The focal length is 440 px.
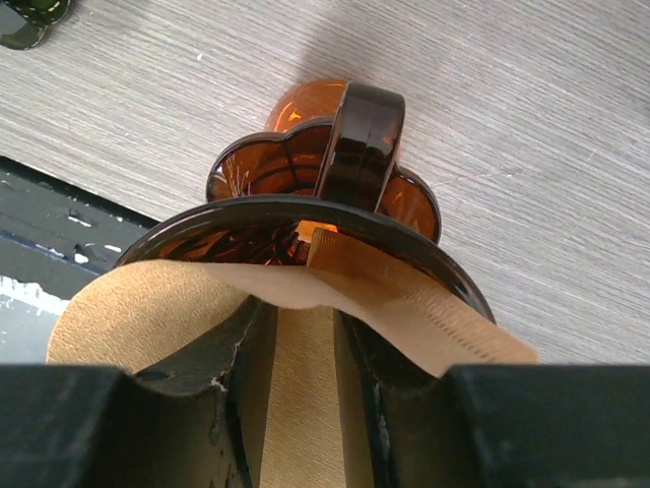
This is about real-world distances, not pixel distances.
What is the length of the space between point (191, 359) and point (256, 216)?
0.033 metres

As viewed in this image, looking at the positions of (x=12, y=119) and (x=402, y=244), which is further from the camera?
(x=12, y=119)

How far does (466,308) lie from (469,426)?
6.7 centimetres

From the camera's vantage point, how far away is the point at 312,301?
0.101 metres

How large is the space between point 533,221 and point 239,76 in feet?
0.732

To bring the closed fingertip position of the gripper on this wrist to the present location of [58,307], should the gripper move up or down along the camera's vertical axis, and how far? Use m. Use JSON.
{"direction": "down", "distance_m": 0.040}

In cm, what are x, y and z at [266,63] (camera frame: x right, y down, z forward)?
(-3.7, -11.2, 27.3)

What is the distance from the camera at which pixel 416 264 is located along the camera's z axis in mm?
102

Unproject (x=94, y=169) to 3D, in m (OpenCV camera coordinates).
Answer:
(-0.170, -0.055, 0.319)

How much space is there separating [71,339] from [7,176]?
0.986ft

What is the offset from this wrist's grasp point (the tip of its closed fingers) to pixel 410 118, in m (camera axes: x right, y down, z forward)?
(0.062, -0.097, 0.133)

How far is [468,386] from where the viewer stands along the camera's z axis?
3.5 cm

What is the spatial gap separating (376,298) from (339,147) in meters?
0.036

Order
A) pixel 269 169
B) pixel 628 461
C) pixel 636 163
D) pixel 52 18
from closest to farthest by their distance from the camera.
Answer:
pixel 628 461 → pixel 269 169 → pixel 52 18 → pixel 636 163

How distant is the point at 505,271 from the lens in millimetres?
335

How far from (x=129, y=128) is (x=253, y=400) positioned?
0.261 m

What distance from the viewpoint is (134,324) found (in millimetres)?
103

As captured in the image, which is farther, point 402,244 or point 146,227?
point 146,227

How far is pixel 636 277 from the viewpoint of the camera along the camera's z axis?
0.327 meters

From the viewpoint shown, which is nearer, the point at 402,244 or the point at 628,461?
the point at 628,461

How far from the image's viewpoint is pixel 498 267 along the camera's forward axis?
33.3cm

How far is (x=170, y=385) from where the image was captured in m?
0.065

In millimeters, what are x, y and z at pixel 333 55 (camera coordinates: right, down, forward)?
(5, -115, 267)

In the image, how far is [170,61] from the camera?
276 mm

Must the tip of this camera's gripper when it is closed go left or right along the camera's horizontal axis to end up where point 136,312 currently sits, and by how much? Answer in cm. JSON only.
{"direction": "left", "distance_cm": 3.7}

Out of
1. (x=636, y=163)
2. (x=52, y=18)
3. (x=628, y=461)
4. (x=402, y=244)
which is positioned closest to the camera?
(x=628, y=461)

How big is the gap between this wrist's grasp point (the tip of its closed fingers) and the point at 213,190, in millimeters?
50
